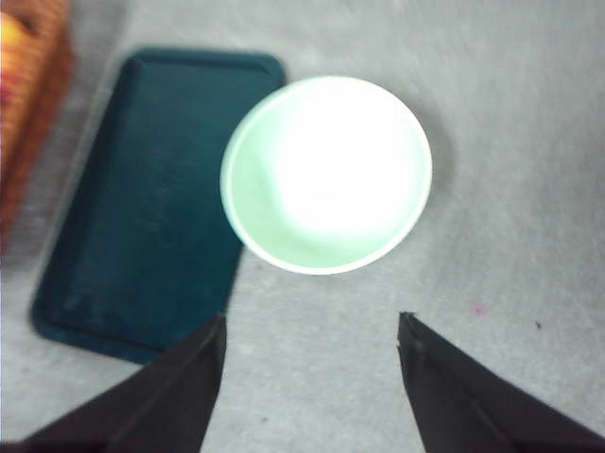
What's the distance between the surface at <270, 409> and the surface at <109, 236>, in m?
0.190
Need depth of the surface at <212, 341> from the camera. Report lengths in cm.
10.8
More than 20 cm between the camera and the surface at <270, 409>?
Yep.
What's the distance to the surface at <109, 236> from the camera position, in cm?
35.3
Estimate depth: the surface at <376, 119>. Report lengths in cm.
31.3
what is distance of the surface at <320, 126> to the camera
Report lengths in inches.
13.4
